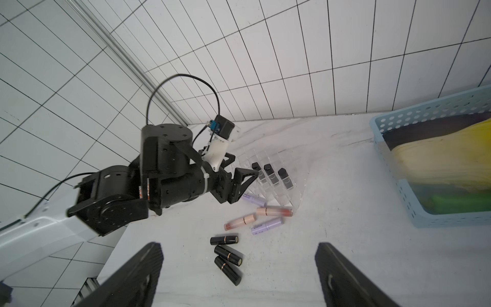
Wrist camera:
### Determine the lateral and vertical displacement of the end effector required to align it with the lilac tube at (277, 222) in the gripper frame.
right 9.3cm, down 24.3cm

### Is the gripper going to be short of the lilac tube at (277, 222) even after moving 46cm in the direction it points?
no

